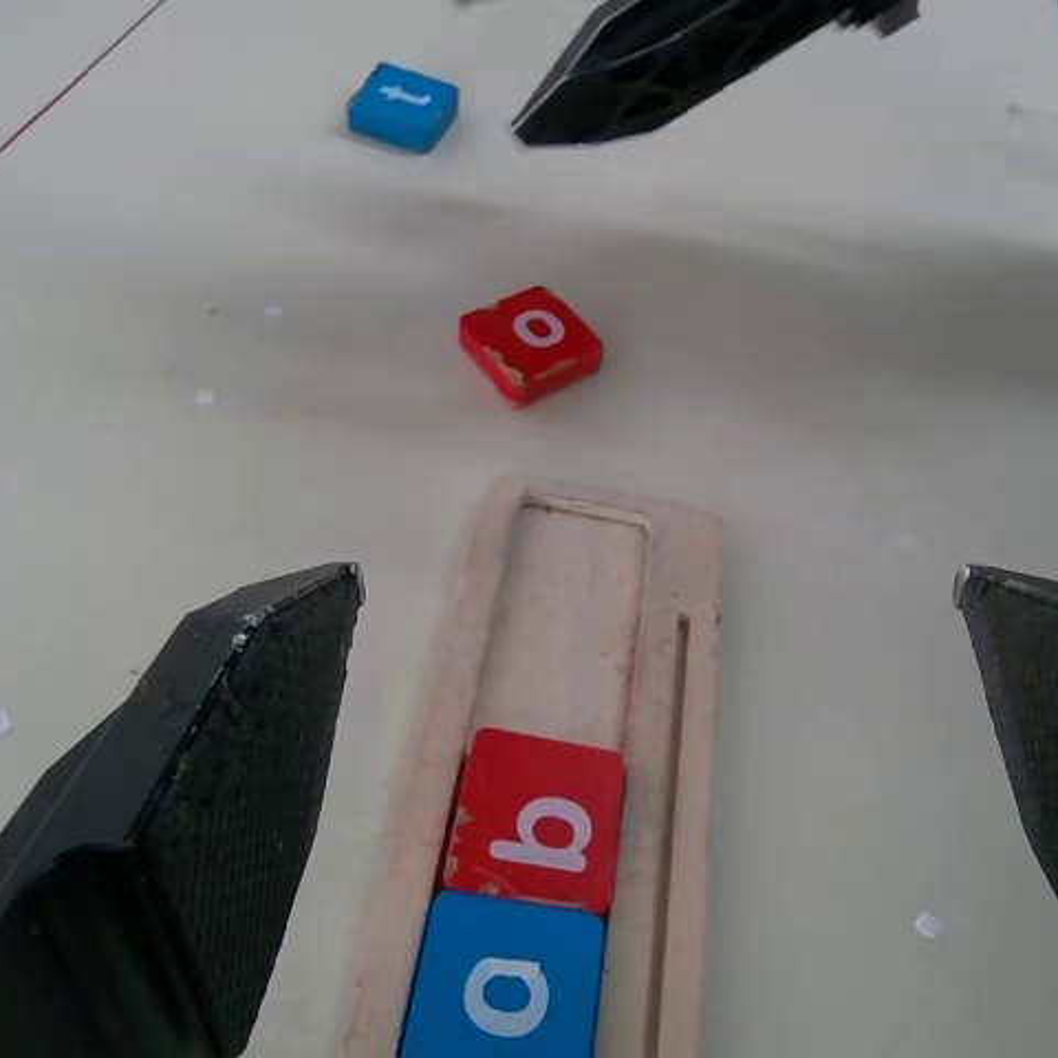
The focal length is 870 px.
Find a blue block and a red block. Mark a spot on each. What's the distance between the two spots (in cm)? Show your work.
Blue block: pixel (510, 968), depth ≈ 15.0 cm
Red block: pixel (534, 836), depth ≈ 16.3 cm
Gap across the image ≈ 1.9 cm
Depth gap = 16.3 − 15.0 = 1.3 cm
Total distance = √(gap across the image² + depth gap²) = √(1.9² + 1.3²) = 2.3 cm
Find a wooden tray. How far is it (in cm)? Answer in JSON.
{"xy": [578, 638], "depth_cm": 19.7}
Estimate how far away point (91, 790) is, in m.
0.060
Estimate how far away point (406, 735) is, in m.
0.177
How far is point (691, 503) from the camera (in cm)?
22.3
